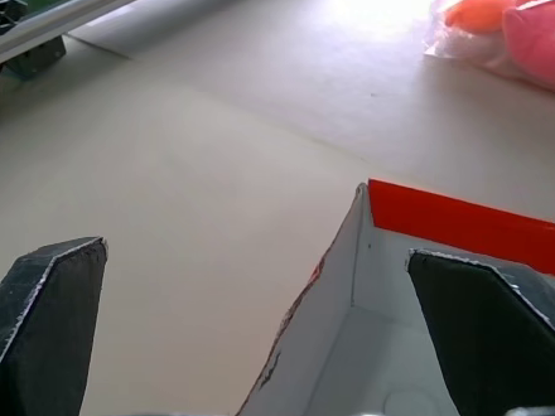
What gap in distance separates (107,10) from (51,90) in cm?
8.3

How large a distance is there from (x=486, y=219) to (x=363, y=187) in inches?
1.81

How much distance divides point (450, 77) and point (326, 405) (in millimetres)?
292

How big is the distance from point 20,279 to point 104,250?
0.106ft

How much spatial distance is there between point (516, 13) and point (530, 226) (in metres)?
0.254

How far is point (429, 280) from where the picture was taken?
0.099 m

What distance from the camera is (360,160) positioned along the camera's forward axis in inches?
13.45

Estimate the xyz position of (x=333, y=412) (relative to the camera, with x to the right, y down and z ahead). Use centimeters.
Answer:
(2.4, 8.9, 21.5)

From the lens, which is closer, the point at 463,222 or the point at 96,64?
the point at 463,222

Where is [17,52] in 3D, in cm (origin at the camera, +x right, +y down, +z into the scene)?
(-19.7, -11.9, 36.4)

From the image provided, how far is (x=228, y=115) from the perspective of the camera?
15.04 inches

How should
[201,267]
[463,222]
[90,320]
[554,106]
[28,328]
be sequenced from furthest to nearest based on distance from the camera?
[554,106], [201,267], [463,222], [90,320], [28,328]

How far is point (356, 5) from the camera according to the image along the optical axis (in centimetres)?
51.2

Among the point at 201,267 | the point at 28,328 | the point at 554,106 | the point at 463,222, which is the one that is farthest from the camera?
the point at 554,106

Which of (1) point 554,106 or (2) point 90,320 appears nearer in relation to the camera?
(2) point 90,320

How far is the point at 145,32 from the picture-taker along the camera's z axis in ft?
1.606

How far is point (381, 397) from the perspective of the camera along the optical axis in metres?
0.220

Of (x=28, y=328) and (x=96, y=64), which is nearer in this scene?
(x=28, y=328)

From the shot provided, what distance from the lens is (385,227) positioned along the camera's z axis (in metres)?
0.214

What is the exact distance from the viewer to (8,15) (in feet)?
1.073

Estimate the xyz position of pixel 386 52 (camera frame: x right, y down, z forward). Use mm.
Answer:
(92, -132, 443)

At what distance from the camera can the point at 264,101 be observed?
39.5 centimetres

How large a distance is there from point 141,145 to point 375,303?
0.673 feet
